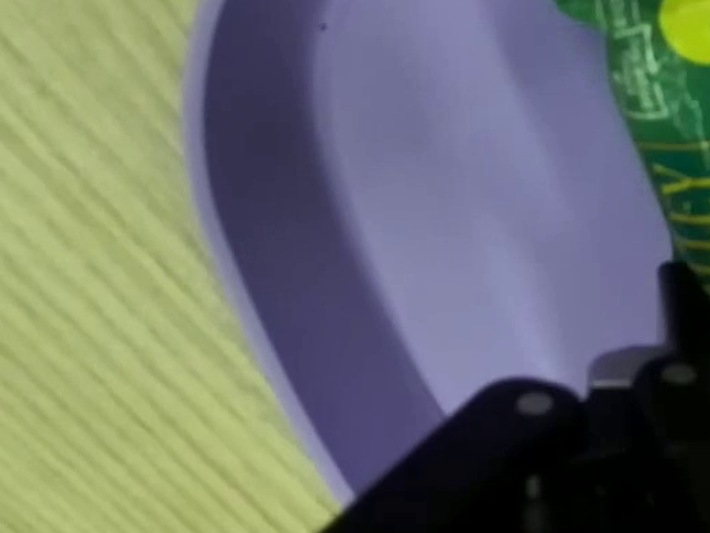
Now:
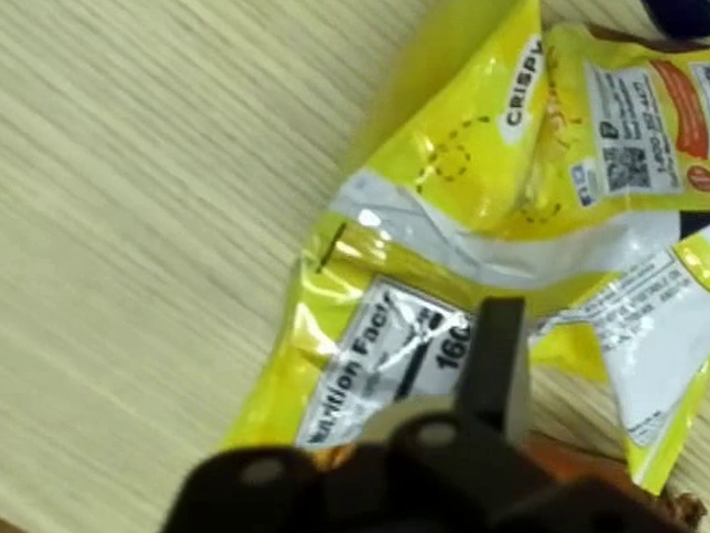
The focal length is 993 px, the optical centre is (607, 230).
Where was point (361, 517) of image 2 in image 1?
on the gripper
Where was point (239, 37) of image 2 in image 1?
out of view
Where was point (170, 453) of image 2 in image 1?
out of view
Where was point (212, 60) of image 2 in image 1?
out of view
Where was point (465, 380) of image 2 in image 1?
on the gripper
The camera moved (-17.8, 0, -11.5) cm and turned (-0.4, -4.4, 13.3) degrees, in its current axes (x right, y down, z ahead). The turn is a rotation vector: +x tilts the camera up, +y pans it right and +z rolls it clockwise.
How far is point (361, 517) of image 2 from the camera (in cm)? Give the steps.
Match in image 1: it moves with the camera, so can't triangulate
Estimated depth ≈ 11.2 cm
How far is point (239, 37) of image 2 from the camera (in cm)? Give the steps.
Match in image 1: out of view, so can't triangulate
Estimated depth ≈ 25.3 cm
